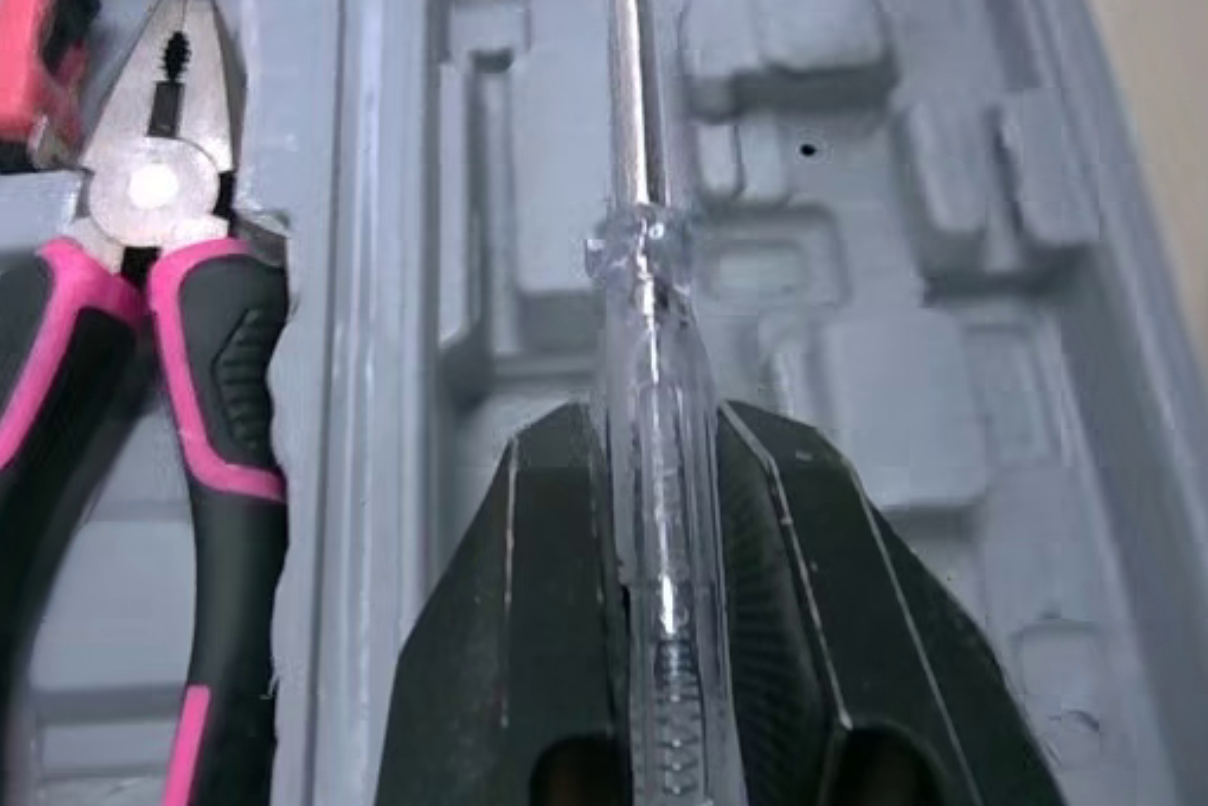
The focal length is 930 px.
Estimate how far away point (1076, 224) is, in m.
0.141
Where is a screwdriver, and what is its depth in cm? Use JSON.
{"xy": [657, 399], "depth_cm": 9.3}
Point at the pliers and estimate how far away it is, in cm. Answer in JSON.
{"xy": [150, 250], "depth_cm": 14.1}
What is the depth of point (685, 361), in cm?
9.8
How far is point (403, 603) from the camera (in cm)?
11.7
